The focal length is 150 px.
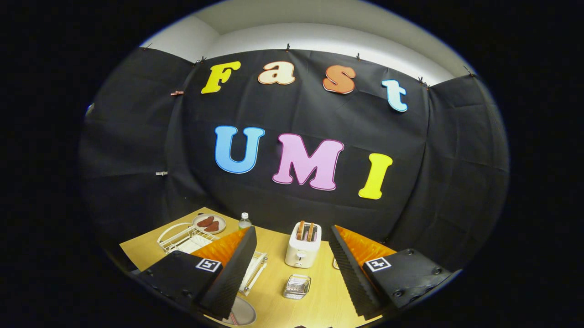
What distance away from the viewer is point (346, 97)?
0.726 m

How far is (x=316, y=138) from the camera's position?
2.522 feet

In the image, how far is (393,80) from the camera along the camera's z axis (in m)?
0.655

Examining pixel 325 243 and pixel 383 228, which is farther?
pixel 383 228

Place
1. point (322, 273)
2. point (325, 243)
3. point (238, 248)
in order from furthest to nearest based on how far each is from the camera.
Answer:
point (325, 243)
point (322, 273)
point (238, 248)

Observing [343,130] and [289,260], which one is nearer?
[289,260]

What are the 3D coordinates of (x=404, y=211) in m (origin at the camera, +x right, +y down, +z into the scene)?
(0.729, 0.320, 0.767)

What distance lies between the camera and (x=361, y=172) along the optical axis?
76.7cm

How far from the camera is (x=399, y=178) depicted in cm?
74.4

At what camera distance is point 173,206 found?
819mm

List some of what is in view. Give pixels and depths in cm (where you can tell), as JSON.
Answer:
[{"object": "bottle", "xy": [245, 220], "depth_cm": 58.6}, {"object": "small clear basket", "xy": [297, 286]}, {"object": "grey plate", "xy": [241, 312]}, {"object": "white toaster", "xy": [303, 246], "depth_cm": 47.8}, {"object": "white dish rack", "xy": [187, 238], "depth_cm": 50.1}, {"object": "wooden tabletop", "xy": [319, 301]}]

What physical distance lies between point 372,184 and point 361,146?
259mm

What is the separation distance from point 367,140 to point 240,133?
0.720 meters

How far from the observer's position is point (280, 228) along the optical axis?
84.7 cm

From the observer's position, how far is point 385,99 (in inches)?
27.27

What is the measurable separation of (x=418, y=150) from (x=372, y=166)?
38.2cm

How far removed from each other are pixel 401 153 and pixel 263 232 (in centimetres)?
95.2

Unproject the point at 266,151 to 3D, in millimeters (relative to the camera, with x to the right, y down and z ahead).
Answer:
(-162, -113, 802)
